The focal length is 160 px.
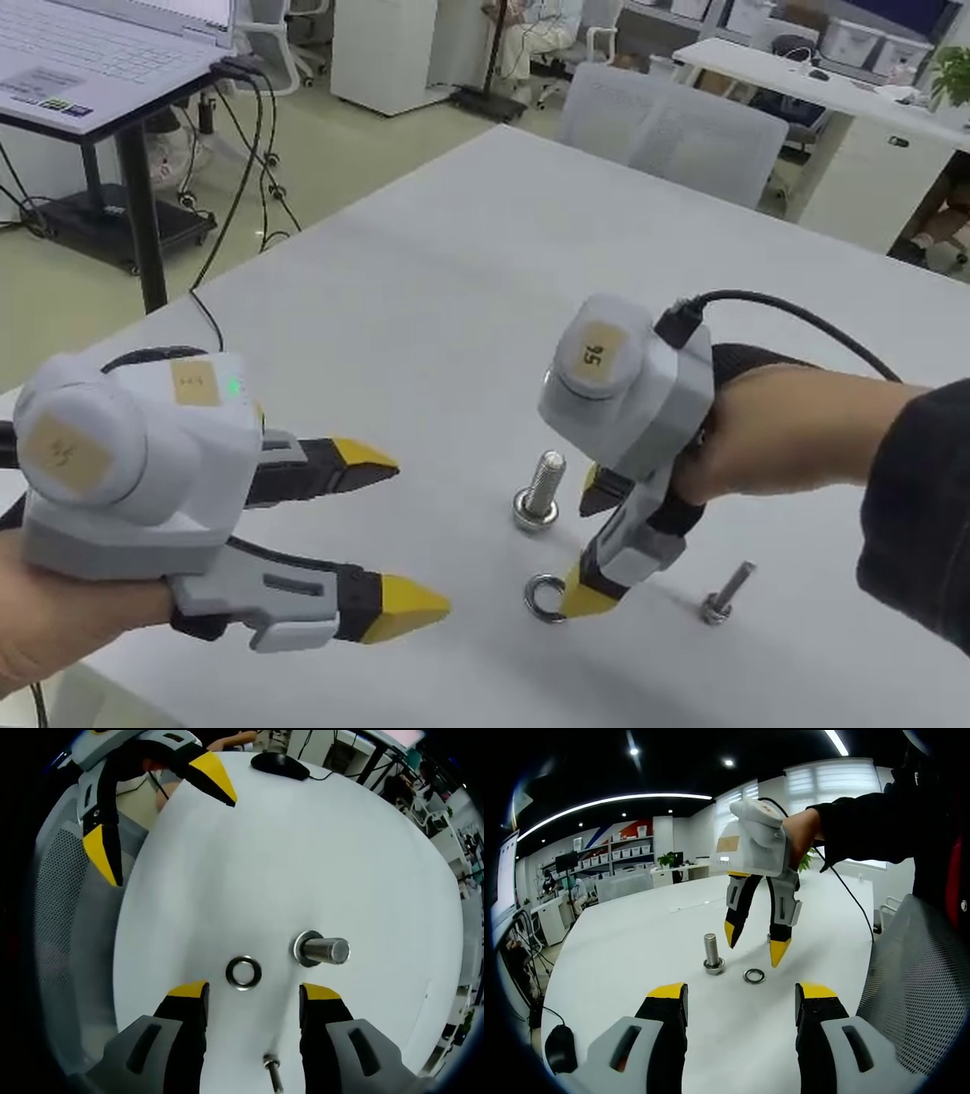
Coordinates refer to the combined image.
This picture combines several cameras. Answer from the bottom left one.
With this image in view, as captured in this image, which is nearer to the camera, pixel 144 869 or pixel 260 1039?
pixel 260 1039

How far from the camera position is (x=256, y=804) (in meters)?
0.190

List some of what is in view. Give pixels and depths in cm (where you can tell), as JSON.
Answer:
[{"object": "washer", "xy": [243, 973], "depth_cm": 15.4}, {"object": "bolt", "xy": [322, 950], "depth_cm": 10.7}, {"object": "black mouse", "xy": [279, 764]}]

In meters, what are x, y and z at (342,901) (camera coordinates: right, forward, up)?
(0.113, 0.169, 0.016)

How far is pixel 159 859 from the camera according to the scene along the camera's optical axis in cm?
17.4

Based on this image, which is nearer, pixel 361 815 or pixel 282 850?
pixel 282 850

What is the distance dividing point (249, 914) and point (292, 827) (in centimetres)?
13.0

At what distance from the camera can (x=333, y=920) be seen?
165 mm

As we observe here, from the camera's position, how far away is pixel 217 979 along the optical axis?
153 millimetres

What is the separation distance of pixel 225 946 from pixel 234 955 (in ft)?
0.042

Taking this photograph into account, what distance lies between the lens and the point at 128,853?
0.175 metres

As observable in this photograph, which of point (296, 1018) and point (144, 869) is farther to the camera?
point (144, 869)

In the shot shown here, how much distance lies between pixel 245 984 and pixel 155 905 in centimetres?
13.4

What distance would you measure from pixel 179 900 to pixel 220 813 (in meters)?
0.131

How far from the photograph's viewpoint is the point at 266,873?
172mm

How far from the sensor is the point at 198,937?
15.9 centimetres

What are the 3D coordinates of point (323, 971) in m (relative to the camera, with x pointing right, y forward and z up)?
(0.084, 0.156, -0.062)

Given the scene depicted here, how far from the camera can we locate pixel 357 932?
6.44 inches
